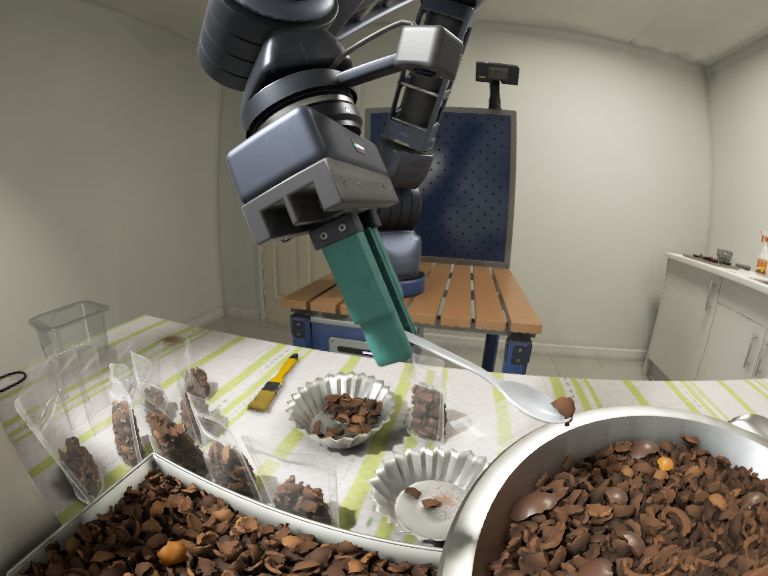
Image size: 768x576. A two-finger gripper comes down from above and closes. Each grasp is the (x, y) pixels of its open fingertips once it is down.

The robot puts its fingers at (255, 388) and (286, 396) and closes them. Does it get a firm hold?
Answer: Yes

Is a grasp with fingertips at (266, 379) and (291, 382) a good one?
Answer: Yes

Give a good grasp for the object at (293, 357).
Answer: [[264, 380], [291, 383]]

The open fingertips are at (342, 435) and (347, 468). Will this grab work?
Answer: Yes

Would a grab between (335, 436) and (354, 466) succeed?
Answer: Yes

